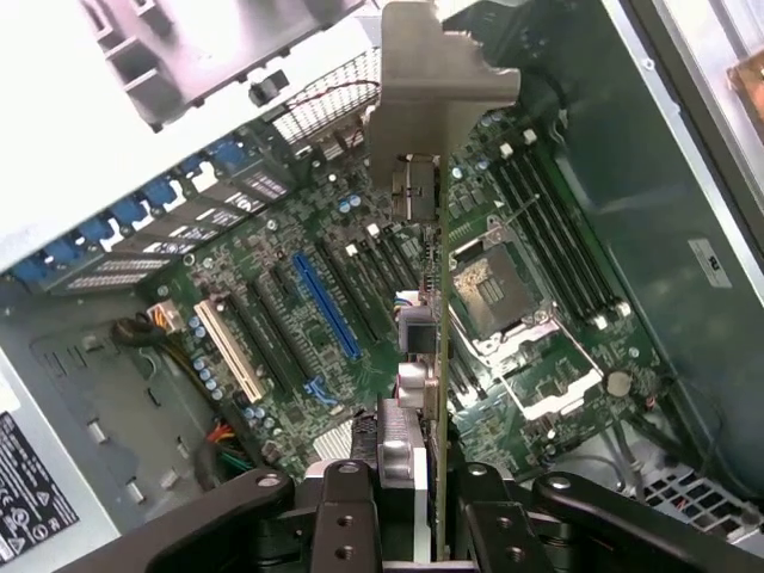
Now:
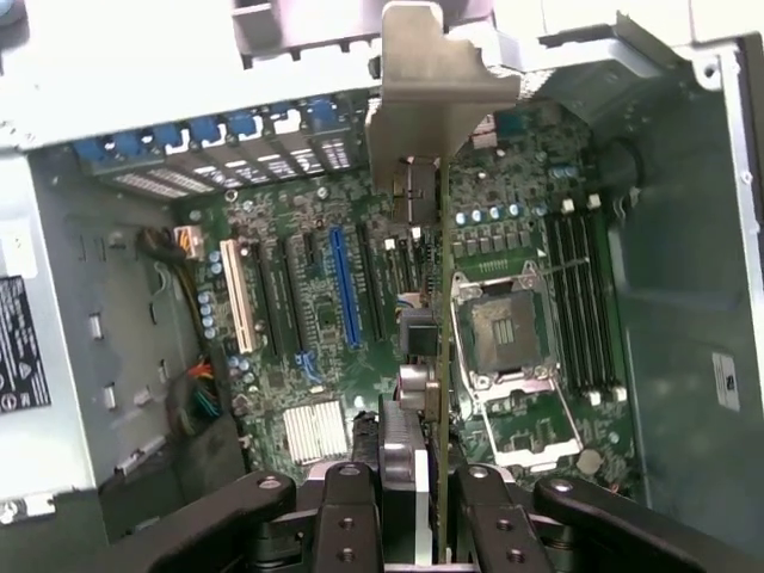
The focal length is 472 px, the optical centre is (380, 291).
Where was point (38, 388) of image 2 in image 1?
[62, 509]
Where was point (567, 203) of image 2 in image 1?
[504, 148]
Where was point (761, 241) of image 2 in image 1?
[685, 120]
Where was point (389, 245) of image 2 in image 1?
[351, 250]
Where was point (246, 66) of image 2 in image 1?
[156, 131]
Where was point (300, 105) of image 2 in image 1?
[208, 155]
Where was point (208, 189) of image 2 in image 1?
[164, 262]
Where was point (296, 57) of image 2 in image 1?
[200, 105]
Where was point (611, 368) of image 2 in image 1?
[607, 287]
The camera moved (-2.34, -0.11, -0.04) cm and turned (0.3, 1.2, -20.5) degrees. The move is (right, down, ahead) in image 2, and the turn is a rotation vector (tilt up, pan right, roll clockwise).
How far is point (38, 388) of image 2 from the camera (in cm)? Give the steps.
Match in image 1: (62, 509)
Lens distortion: small
Without the rotation = (62, 509) rotated by (-0.3, -1.2, 20.5) degrees = (-11, 386)
Parallax in x = -11 - 38 = -49 px
Pixels from centre = -11 - 380 = -391 px
Depth = (focal length * move right - pixels from centre * move ahead) / parallax = (472 * (-2.34) - (-391) * (-0.04)) / (-49) = (-1104.48 - 15.64) / (-49) = -1120.12 / (-49) = 22.9 cm
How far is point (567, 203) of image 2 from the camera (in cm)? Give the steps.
Match in image 1: (504, 148)
Lens distortion: small
Without the rotation = (504, 148) rotated by (-0.3, -1.2, 20.5) degrees = (535, 202)
Parallax in x = 535 - 567 = -32 px
Pixels from centre = 535 - 380 = 155 px
Depth = (focal length * move right - pixels from centre * move ahead) / parallax = (472 * (-2.34) - 155 * (-0.04)) / (-32) = (-1104.48 - (-6.2)) / (-32) = -1098.28 / (-32) = 34.3 cm
